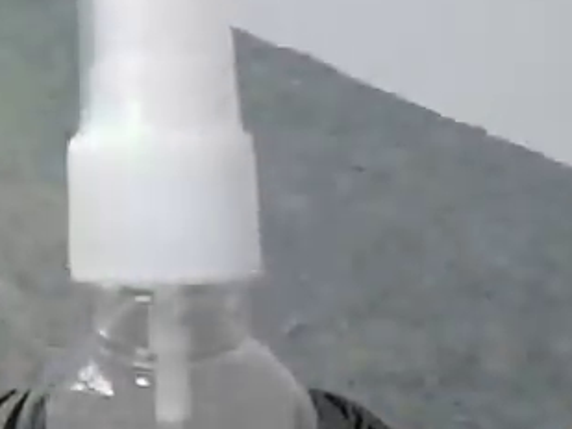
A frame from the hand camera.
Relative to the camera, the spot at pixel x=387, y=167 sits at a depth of 41.1 centimeters.
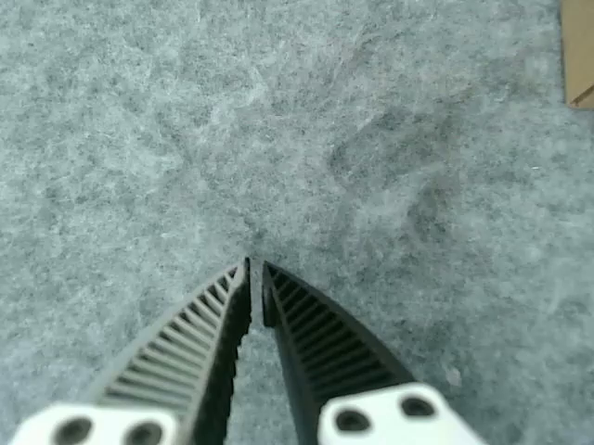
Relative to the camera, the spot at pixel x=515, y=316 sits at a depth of 13.8 centimeters.
